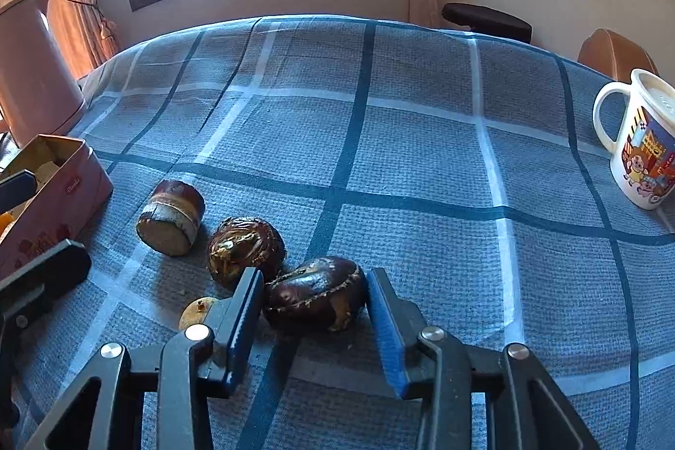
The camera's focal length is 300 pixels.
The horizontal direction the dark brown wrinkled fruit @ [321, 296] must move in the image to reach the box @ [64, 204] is left.
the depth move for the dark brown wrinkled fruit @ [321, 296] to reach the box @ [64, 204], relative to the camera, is farther
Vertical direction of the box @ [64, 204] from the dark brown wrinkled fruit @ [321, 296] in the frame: up
